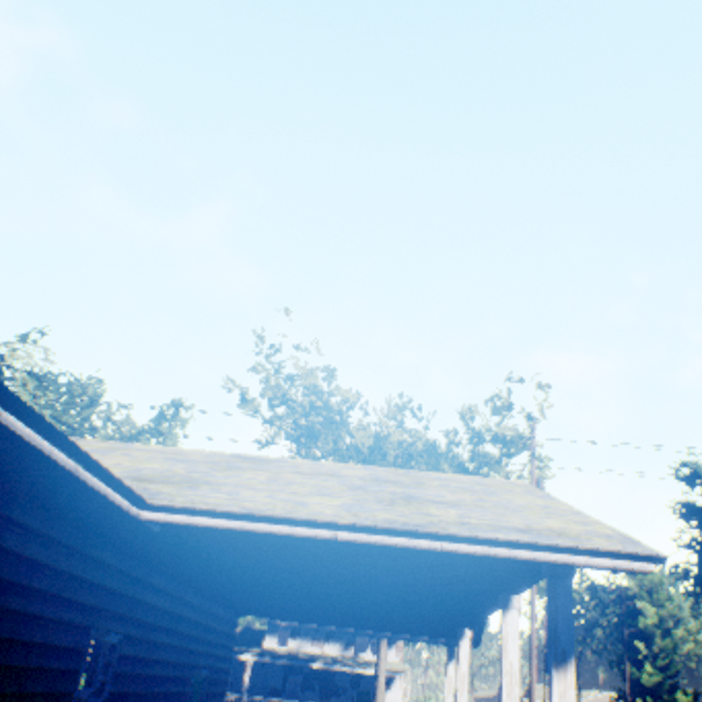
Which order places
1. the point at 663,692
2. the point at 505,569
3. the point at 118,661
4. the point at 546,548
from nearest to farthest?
the point at 546,548
the point at 505,569
the point at 118,661
the point at 663,692

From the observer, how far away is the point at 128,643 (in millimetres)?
8755

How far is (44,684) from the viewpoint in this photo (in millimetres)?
6663

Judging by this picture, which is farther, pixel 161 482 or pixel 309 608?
pixel 309 608

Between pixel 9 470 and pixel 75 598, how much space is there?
273cm

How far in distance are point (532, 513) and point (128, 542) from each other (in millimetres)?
4602

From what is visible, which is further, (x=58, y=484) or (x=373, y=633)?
(x=373, y=633)

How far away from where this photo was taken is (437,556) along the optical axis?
6339mm

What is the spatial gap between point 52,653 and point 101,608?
109 cm

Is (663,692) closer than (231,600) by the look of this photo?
No

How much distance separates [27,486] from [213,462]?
4.31 m

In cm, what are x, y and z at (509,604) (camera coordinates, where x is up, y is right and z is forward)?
(-316, 195, 791)

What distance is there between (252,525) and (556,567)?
2.70 meters

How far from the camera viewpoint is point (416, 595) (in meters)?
9.01

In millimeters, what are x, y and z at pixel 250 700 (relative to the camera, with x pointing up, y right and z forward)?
(-22794, -6440, 41700)

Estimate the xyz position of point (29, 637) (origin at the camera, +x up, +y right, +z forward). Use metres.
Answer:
(-2.81, -3.09, 6.33)

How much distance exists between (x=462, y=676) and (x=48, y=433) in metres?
10.5

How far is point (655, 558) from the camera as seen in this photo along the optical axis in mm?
5201

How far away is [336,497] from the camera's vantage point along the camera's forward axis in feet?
23.0

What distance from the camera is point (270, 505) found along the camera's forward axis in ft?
19.7

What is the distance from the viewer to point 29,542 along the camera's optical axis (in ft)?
20.4

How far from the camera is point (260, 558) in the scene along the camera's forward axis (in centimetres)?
763

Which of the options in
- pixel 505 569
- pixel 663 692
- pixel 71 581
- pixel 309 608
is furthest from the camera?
pixel 663 692
